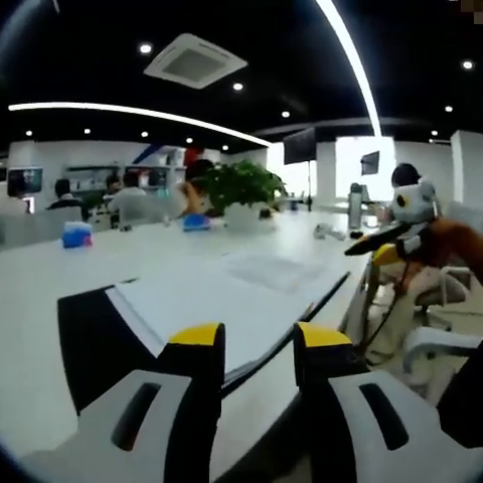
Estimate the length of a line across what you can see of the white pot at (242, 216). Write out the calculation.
Real size ≈ 14.9 cm
Edges: (224, 218), (259, 217)
Size in the image = √((259 − 224)² + (218 − 217)²) = 35 px
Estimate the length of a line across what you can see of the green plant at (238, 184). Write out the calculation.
Real size ≈ 32.1 cm
Edges: (204, 191), (278, 177)
Size in the image = √((278 − 204)² + (191 − 177)²) = 75 px
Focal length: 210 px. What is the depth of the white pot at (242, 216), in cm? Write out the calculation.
Depth = focal length × real size / size in the image = 210 × 14.9 / 35 = 89.4 cm
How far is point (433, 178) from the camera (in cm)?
371.3
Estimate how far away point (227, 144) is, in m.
6.348
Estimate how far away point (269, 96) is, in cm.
353.5
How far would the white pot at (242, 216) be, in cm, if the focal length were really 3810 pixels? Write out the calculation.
Depth = focal length × real size / size in the image = 3810 × 14.9 / 35 = 1622.0 cm
